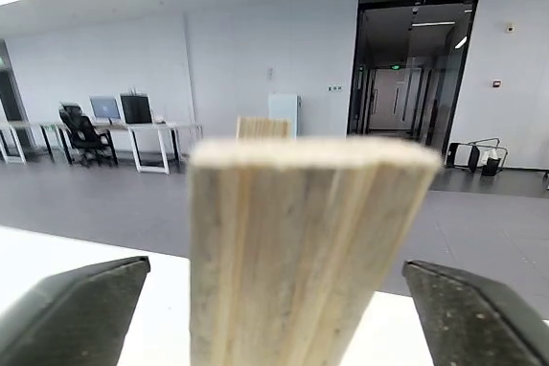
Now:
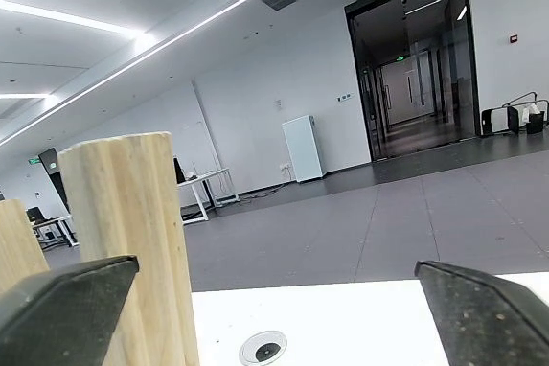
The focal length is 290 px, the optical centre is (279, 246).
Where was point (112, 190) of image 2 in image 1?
moved
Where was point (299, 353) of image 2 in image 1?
hidden
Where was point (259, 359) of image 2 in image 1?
hidden
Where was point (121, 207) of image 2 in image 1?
moved
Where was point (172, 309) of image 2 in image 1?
moved
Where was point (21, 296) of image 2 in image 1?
on the gripper
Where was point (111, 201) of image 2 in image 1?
moved
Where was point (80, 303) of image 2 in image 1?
on the gripper
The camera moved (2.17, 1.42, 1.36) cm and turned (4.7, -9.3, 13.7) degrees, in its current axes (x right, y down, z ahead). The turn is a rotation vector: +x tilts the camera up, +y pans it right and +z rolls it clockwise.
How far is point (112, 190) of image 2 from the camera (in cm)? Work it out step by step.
In image 1: it moved, so can't triangulate
Estimated depth ~ 10.0 cm
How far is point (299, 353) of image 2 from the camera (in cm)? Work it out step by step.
In image 1: hidden, so can't triangulate
Estimated depth ~ 30.9 cm
